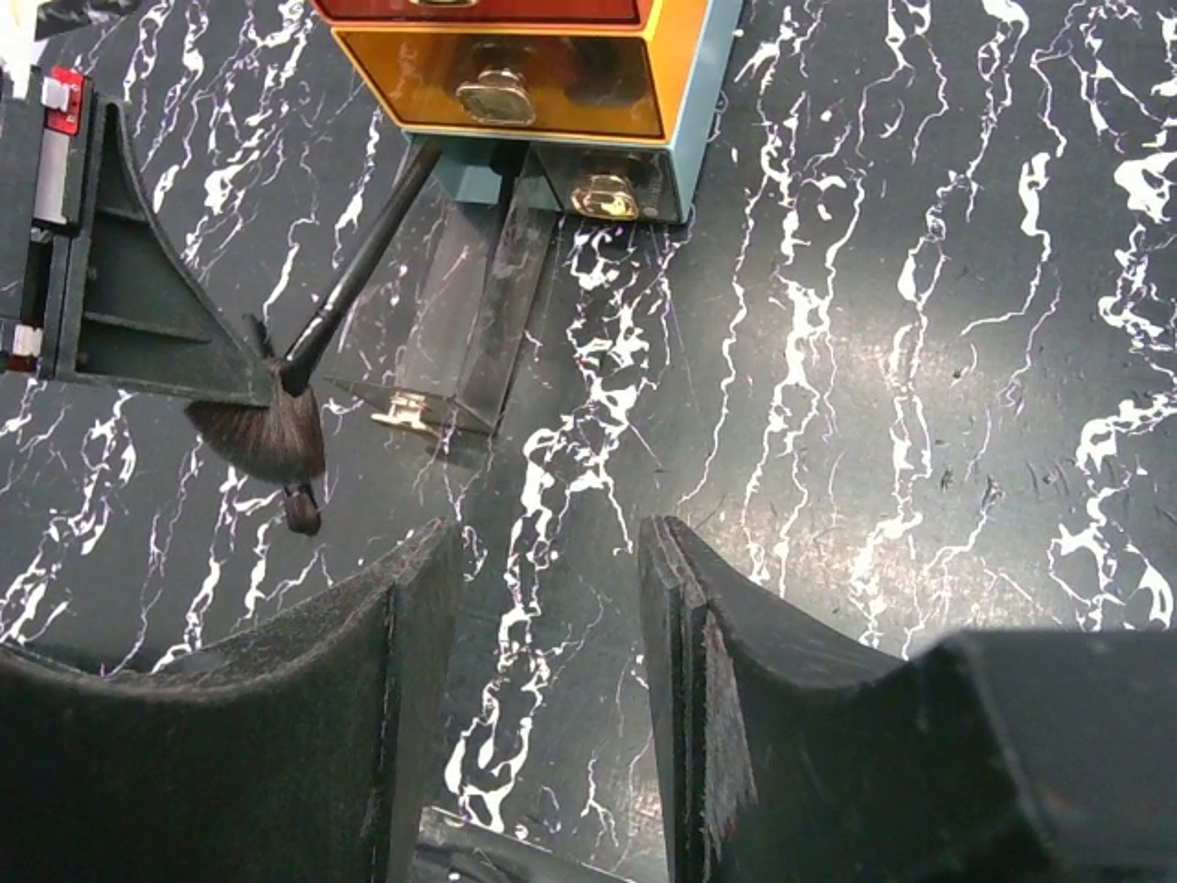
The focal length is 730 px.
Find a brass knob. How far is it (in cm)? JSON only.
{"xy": [497, 100], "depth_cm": 35.4}
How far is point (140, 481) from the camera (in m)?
0.49
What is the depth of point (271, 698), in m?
0.06
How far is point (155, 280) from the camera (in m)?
0.27
